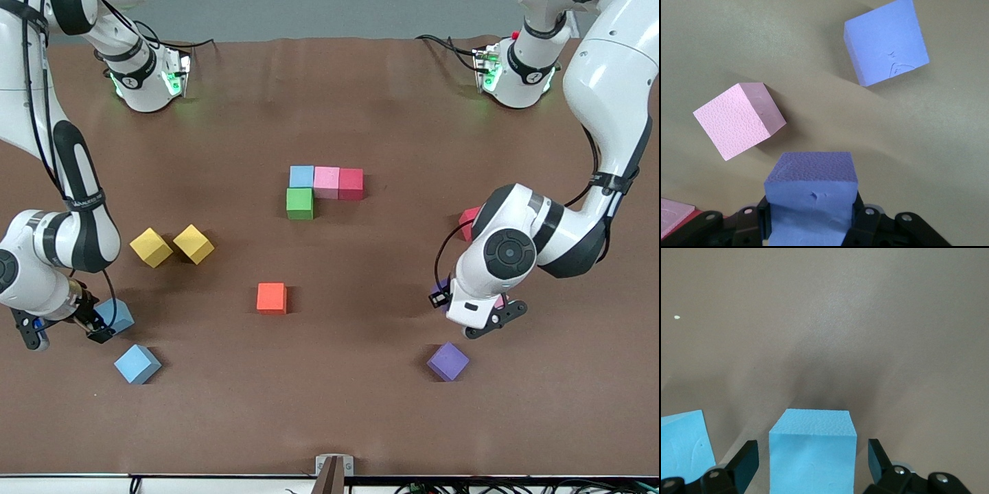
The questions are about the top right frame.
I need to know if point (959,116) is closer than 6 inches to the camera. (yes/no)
no
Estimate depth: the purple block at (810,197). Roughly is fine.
5 inches
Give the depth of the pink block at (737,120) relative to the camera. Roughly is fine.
8 inches
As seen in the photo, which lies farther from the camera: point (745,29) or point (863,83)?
point (745,29)
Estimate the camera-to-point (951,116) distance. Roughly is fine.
10 inches
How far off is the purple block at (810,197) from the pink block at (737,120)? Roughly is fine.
5 inches
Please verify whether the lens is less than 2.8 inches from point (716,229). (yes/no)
no
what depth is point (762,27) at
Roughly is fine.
9 inches
